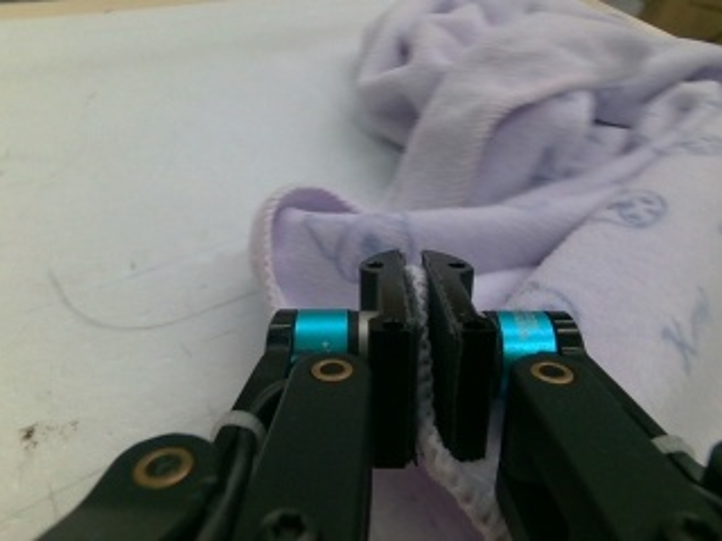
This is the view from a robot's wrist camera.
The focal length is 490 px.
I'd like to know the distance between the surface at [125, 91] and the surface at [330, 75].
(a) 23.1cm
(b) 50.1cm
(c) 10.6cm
c
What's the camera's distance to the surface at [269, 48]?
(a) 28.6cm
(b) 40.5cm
a
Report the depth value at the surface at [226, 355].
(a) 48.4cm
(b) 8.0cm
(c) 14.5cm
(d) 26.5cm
c
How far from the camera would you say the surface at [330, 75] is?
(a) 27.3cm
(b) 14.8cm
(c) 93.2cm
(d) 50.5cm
a
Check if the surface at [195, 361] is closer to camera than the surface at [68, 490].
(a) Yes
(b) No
b
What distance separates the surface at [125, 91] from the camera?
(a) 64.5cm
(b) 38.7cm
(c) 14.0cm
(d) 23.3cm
d
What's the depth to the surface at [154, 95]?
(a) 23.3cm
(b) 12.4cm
a
